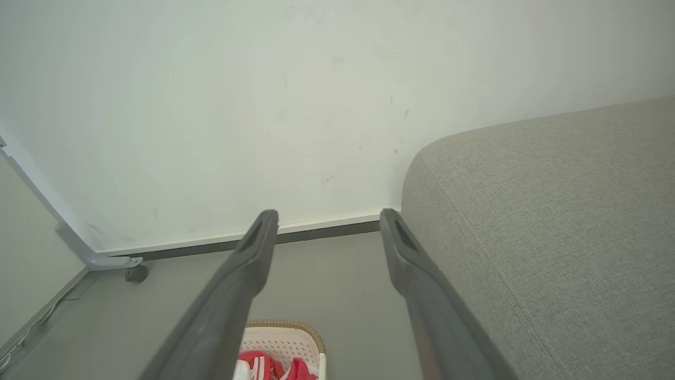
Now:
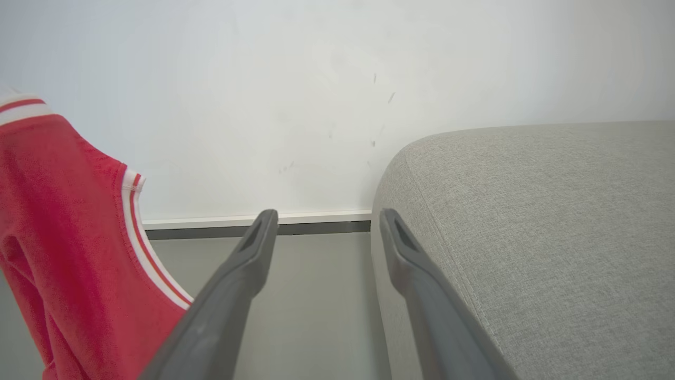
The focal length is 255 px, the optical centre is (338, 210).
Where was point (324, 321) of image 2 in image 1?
[371, 298]
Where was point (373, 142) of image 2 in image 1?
[395, 151]
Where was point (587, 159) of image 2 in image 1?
[550, 139]
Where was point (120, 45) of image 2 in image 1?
[205, 103]
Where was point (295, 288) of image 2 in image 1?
[343, 275]
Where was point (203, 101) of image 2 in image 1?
[264, 135]
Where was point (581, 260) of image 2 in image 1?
[535, 198]
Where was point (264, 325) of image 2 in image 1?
[323, 304]
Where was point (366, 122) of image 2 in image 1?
[388, 136]
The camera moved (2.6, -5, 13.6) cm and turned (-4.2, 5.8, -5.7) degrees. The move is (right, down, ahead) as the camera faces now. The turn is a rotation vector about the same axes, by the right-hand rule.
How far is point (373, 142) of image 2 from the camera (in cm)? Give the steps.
Match in image 1: (395, 151)
Lens distortion: small
Without the rotation = (395, 151) rotated by (4.2, -5.8, 5.7) degrees = (376, 137)
Disparity in y = 137 - 142 = -5 px, too small to triangulate
Depth ≈ 52.9 cm
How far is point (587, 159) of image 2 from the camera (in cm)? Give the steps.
Match in image 1: (550, 139)
Lens distortion: too large to triangulate
Depth ≈ 25.7 cm
